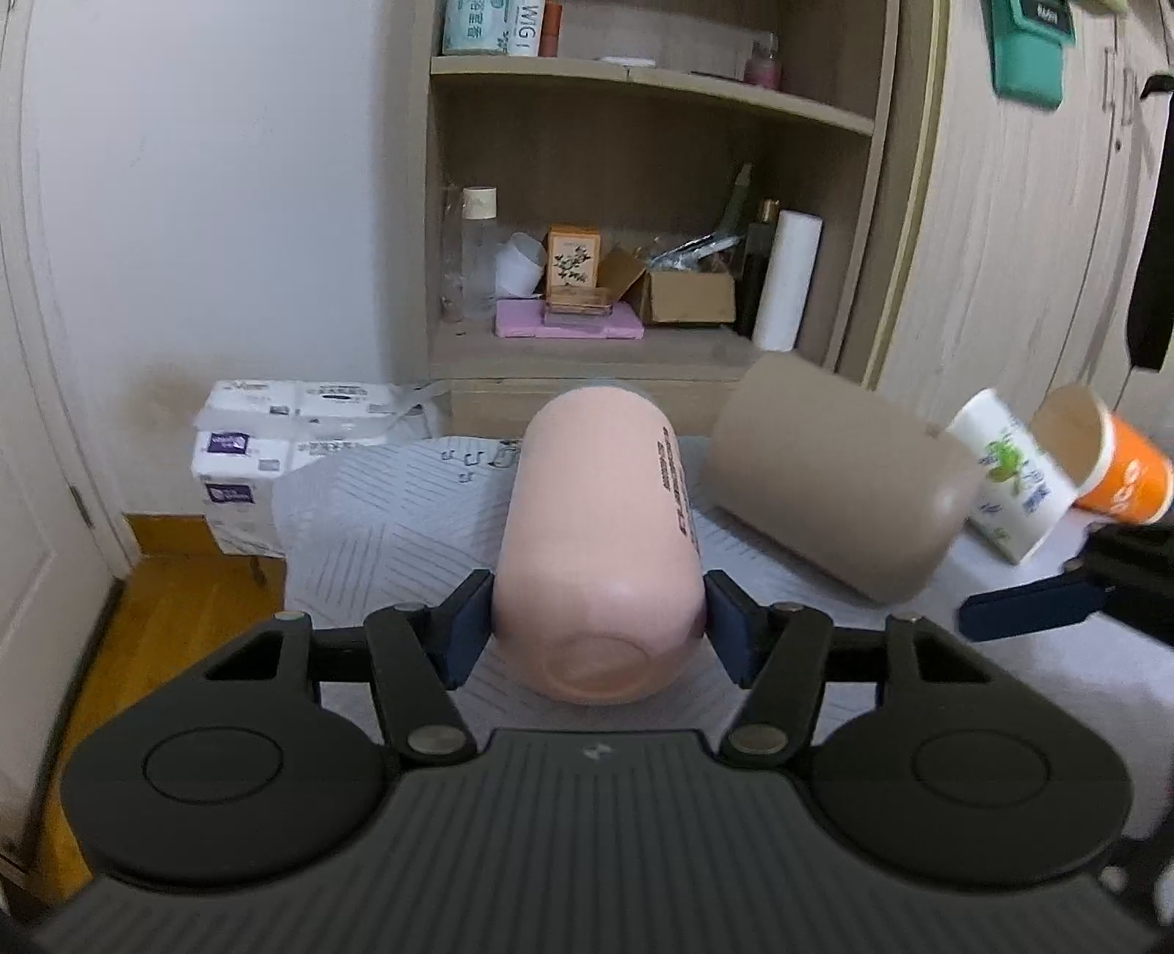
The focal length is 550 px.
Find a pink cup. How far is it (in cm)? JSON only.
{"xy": [599, 543], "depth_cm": 13.2}
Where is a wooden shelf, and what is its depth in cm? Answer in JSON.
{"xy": [646, 219], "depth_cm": 75.7}
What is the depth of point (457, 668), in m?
0.107
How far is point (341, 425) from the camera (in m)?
0.669
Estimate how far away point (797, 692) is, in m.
0.070
